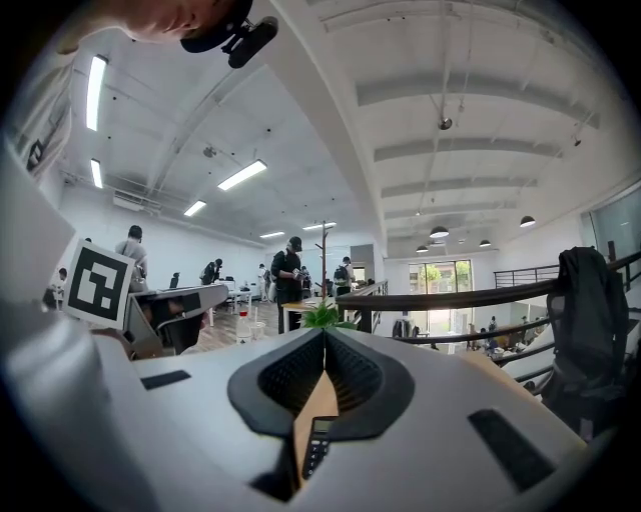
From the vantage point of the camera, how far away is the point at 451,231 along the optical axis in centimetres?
583.4

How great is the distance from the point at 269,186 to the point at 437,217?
6674 millimetres

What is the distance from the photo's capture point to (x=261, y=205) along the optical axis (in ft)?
17.722

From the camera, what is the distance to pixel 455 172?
3129 millimetres

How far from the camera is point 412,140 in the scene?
8.300 ft

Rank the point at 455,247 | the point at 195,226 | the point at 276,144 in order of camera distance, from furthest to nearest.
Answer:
1. the point at 455,247
2. the point at 195,226
3. the point at 276,144

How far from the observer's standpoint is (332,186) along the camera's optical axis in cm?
437.7

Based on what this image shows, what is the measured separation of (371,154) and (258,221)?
5.720 m

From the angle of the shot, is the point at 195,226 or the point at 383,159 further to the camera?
the point at 195,226

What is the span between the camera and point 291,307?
1.991 meters

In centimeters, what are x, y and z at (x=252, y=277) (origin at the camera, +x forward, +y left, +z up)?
(661.9, 326.8, -107.1)

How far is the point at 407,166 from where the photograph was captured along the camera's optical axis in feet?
10.884

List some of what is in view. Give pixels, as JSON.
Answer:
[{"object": "calculator", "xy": [314, 450]}]

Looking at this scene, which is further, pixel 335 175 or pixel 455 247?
pixel 455 247

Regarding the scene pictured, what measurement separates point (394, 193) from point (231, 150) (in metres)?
4.602

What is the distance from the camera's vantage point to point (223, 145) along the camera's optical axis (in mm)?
2448

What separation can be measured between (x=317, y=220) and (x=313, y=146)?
4.111 m

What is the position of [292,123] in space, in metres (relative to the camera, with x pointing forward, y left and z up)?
(2.224, 0.552, 2.396)
